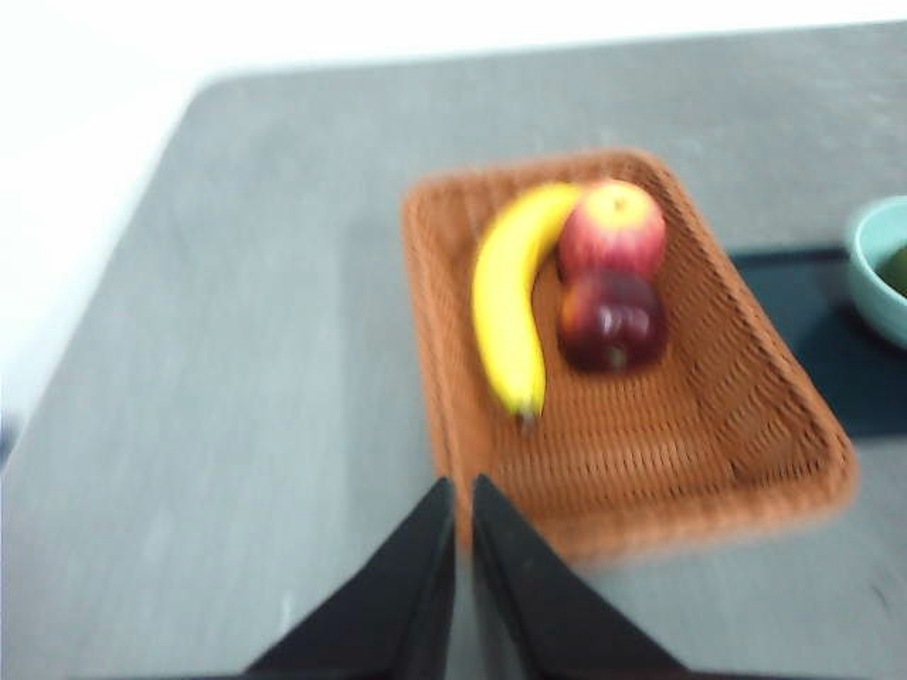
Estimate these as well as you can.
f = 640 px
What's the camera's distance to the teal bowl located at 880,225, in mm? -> ~418mm
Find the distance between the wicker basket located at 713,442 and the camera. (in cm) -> ~36.8cm
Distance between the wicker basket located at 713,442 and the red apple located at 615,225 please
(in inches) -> ~5.6in
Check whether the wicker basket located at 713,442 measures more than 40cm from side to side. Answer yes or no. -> no
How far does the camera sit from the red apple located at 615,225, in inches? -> ~15.8in
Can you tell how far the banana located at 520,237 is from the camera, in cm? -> ~43.2cm
